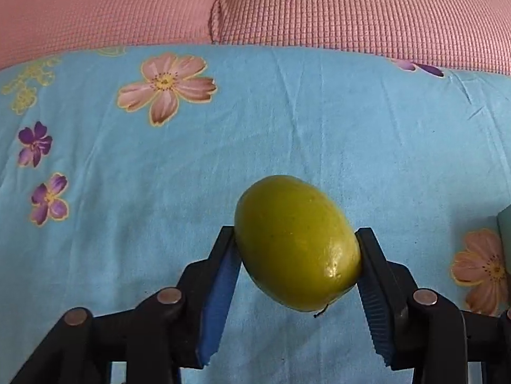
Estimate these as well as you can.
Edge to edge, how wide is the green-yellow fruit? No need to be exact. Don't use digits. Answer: Four centimetres.
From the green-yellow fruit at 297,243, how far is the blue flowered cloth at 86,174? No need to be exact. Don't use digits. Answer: Twenty centimetres.
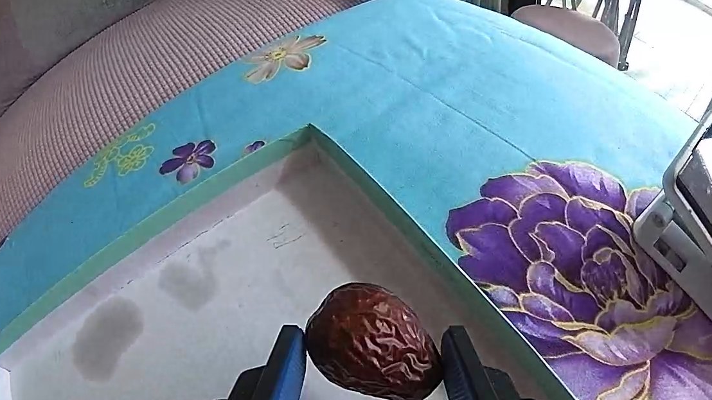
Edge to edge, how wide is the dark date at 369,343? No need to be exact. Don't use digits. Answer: Four centimetres.
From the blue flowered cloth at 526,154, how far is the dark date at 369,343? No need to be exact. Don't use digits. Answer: Seventeen centimetres.
